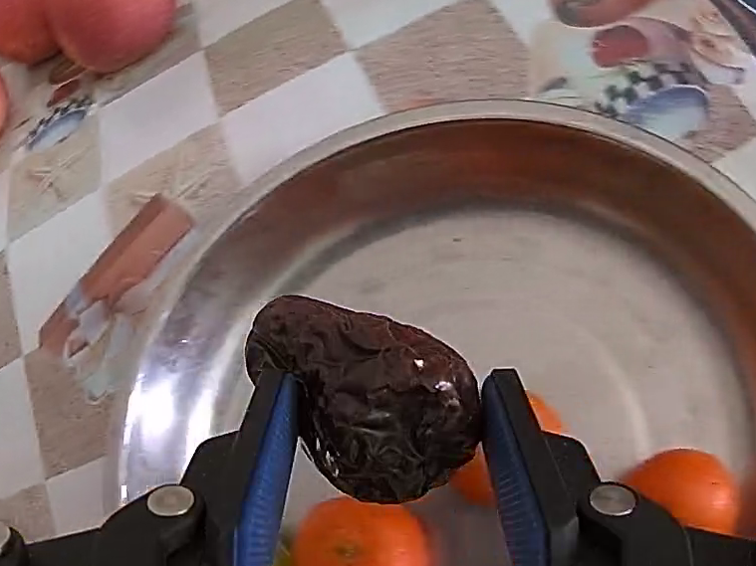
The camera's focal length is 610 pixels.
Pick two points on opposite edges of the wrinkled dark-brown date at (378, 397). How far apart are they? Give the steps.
Physical size ≈ 4.7 cm
Edge pixels: (304, 297), (442, 482)
Size in the image = √((442 - 304)² + (482 - 297)²) = 231 px
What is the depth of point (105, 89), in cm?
30.6
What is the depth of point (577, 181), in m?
0.197
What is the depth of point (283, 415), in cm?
10.4
